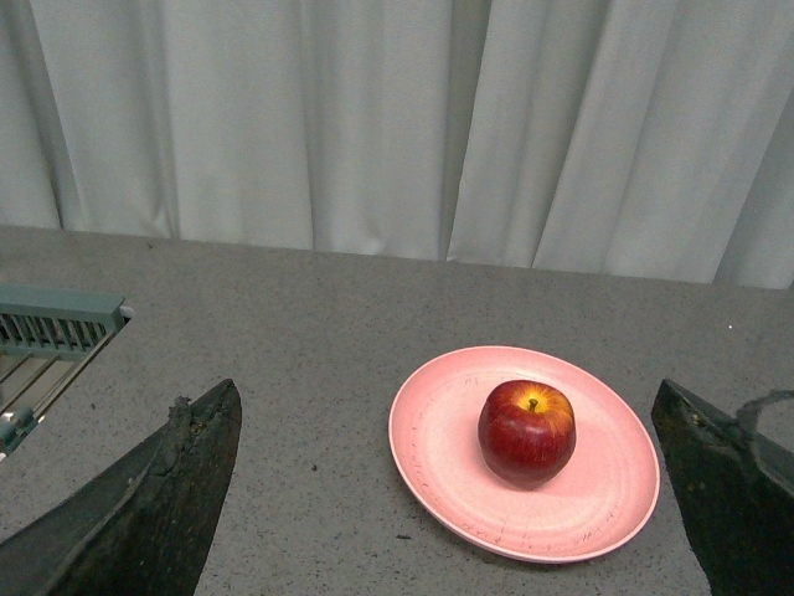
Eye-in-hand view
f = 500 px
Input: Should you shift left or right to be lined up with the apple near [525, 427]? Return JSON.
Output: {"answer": "right"}
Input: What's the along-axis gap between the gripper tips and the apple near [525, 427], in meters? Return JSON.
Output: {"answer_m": 0.198}
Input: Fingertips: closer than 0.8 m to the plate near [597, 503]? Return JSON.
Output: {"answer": true}
